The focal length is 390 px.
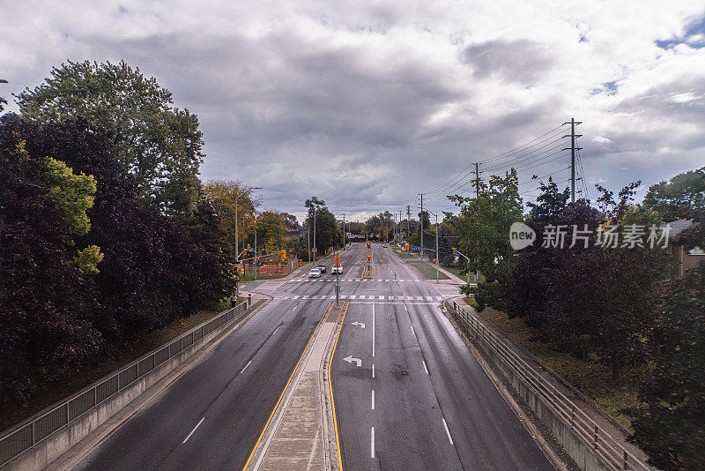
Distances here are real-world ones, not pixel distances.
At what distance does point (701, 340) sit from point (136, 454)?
16.5 meters

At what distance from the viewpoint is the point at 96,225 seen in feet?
55.3

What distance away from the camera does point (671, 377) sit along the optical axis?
28.4 ft

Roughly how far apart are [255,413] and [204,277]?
1250 cm

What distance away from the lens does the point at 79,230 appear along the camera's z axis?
15289mm

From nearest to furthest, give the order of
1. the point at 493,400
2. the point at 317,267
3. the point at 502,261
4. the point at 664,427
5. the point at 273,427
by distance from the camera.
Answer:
the point at 664,427 < the point at 273,427 < the point at 493,400 < the point at 502,261 < the point at 317,267

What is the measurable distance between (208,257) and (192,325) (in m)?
7.88

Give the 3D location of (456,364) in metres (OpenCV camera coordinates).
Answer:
(6.07, 7.56, 22.59)

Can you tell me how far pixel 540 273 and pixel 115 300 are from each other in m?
20.6

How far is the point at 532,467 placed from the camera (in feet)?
40.5

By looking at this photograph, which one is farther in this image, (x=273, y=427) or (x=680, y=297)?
(x=273, y=427)

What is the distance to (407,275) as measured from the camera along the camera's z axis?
69.7m

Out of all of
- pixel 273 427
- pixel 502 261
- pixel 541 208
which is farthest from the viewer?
pixel 502 261

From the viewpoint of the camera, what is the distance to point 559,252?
766 inches

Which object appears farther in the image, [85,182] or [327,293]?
[327,293]

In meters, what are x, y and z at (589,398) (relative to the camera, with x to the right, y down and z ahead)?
(9.58, 6.58, 15.61)

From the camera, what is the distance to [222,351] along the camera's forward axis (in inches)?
998

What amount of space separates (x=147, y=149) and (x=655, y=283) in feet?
104

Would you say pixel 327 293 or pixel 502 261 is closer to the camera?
pixel 502 261

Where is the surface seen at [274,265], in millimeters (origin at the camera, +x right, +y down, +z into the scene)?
(-13928, 5430, 68875)

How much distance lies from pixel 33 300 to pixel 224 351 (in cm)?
1479

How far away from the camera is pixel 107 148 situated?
18.8 m

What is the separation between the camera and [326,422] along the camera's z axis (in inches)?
589
